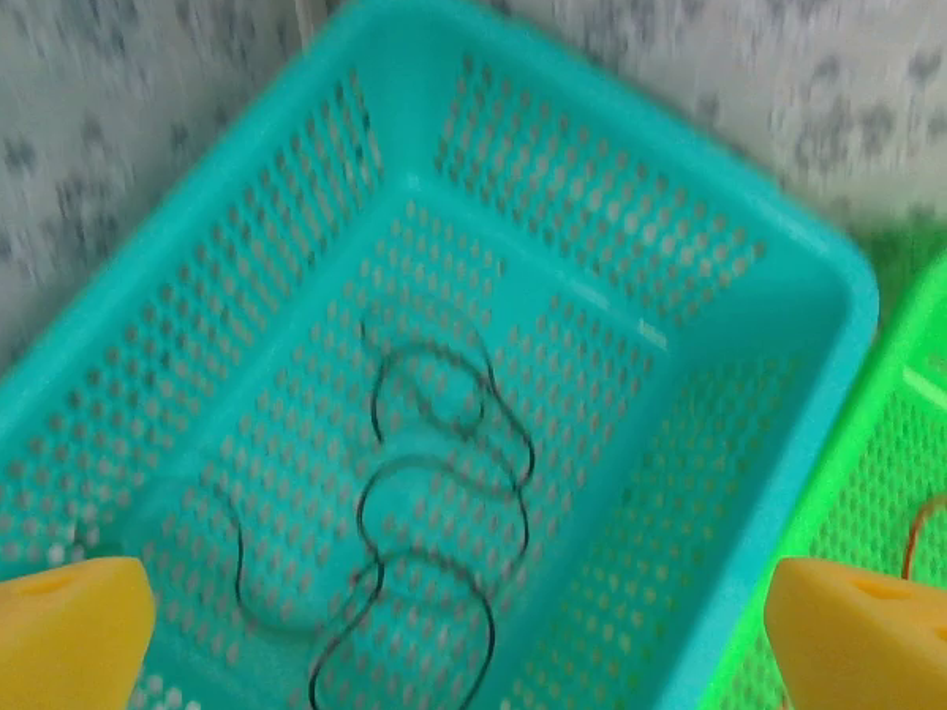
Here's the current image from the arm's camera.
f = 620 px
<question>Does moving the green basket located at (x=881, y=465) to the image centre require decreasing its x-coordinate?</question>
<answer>Yes.</answer>
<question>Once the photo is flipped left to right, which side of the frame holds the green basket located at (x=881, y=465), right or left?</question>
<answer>Left.</answer>
